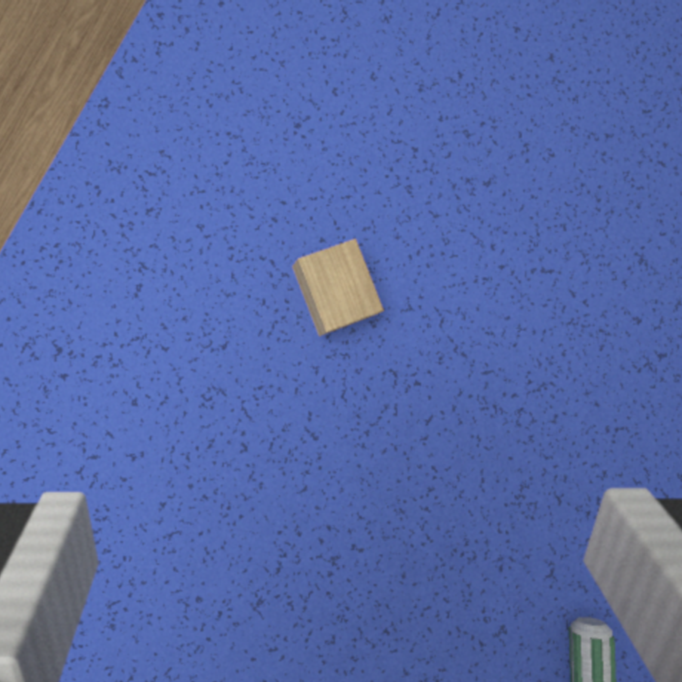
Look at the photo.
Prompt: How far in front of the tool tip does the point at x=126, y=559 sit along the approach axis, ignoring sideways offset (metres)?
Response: 0.134 m

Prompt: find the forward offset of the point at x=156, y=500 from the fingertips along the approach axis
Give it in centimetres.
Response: 15.0 cm

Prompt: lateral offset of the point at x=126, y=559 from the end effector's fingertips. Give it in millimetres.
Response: left: 79 mm

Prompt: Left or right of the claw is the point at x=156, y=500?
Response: left

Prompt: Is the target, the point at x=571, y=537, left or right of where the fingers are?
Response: right

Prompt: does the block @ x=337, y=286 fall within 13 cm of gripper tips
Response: no

